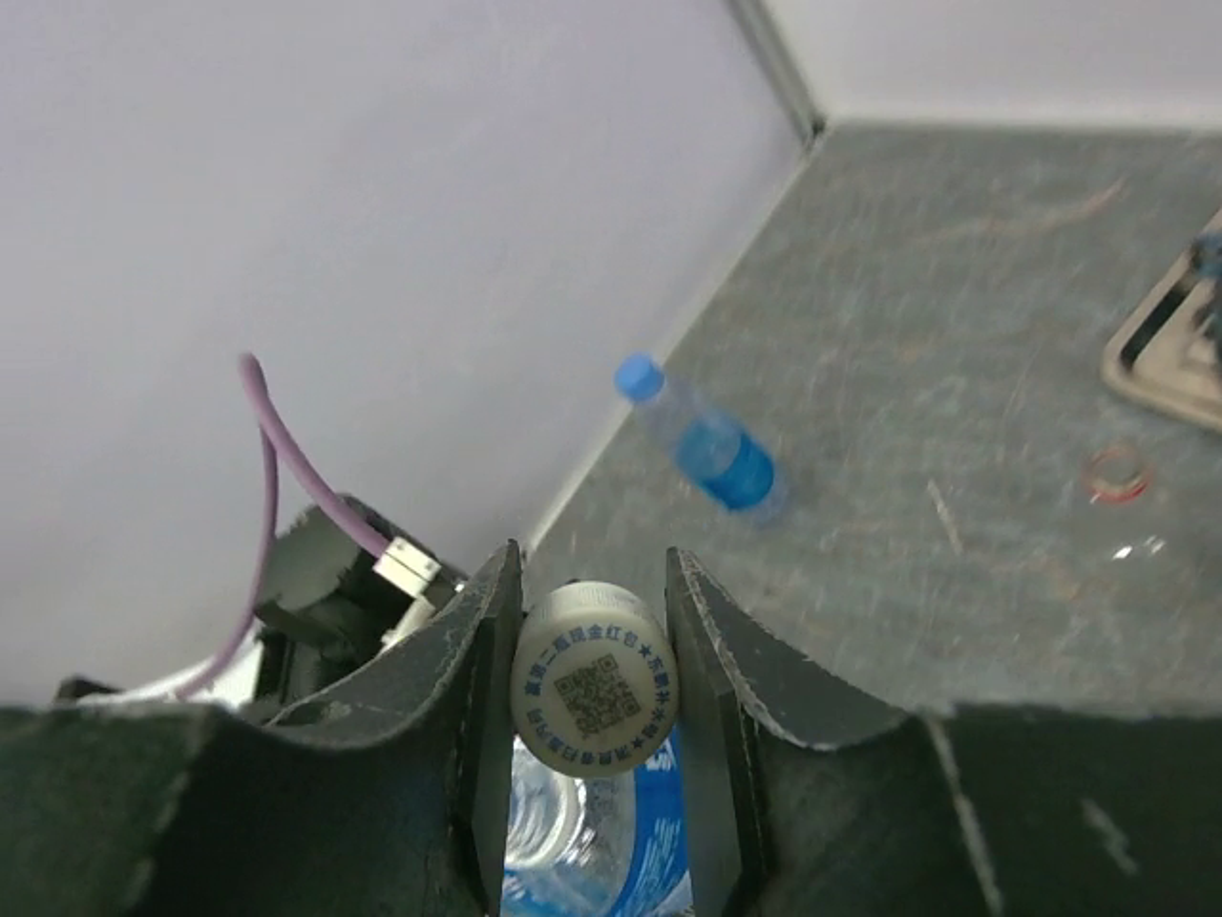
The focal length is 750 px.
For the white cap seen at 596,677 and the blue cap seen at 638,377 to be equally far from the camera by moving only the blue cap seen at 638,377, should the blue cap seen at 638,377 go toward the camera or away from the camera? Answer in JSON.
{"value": "toward the camera"}
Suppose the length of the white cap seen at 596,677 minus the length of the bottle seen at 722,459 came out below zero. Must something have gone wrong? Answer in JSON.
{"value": "no"}
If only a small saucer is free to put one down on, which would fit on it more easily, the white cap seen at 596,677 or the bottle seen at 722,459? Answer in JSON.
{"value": "the white cap"}
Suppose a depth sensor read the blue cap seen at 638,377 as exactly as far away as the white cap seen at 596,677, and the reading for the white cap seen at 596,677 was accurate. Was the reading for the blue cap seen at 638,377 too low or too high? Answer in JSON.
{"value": "too low"}
